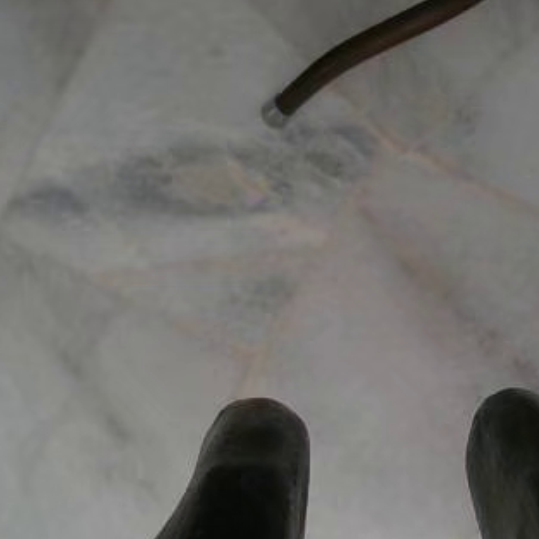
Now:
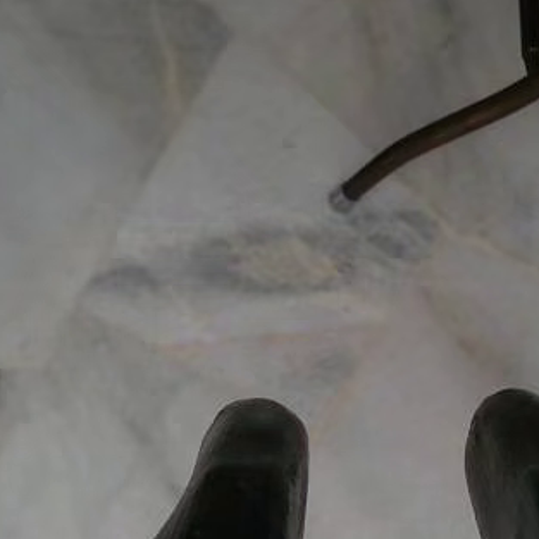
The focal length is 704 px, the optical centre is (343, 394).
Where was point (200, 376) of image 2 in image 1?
[134, 304]
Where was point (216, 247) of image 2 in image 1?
[143, 166]
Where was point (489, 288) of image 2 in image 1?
[431, 207]
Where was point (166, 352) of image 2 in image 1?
[96, 280]
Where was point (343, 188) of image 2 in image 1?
[276, 101]
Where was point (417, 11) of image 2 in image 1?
out of view
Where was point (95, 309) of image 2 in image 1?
[16, 234]
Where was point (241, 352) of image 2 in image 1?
[176, 278]
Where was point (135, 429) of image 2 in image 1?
[68, 362]
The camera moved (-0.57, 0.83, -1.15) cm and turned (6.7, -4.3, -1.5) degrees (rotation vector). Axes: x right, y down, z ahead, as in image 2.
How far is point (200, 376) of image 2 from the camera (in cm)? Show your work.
In image 1: (134, 304)
Lens distortion: small
With the camera's turn undone = (134, 304) rotated by (-6.7, 4.3, 1.5) degrees = (193, 383)
Disparity in x = 193 - 200 = -7 px, too small to triangulate
Estimated depth: about 73.3 cm
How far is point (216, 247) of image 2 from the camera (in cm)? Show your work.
In image 1: (143, 166)
Lens distortion: small
With the camera's turn undone = (143, 166) rotated by (-6.7, 4.3, 1.5) degrees = (209, 253)
Disparity in x = 209 - 216 = -7 px, too small to triangulate
Estimated depth: about 75.2 cm
